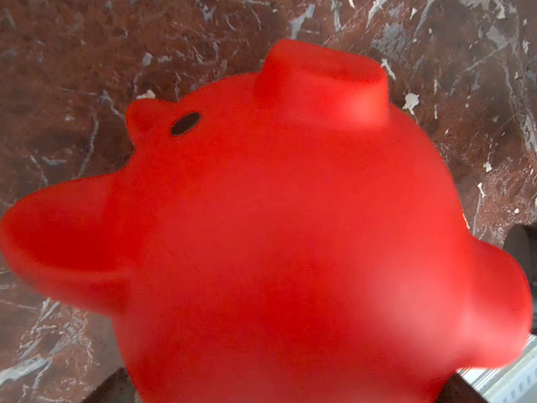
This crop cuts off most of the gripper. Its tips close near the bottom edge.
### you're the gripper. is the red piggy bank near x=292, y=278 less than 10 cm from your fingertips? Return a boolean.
true

